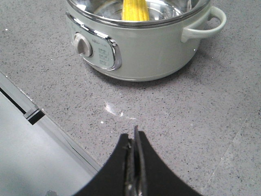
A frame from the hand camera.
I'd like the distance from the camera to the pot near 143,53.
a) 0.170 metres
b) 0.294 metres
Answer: b) 0.294 metres
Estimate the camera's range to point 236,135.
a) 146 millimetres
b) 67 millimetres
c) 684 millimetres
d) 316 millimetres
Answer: d) 316 millimetres
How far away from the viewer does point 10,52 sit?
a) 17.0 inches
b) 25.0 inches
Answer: a) 17.0 inches
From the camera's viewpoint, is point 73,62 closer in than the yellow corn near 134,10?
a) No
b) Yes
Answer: a) No
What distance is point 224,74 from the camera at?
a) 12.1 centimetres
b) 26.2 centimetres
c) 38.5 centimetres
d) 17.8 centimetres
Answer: c) 38.5 centimetres
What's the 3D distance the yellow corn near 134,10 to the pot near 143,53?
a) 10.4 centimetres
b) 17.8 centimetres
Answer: a) 10.4 centimetres
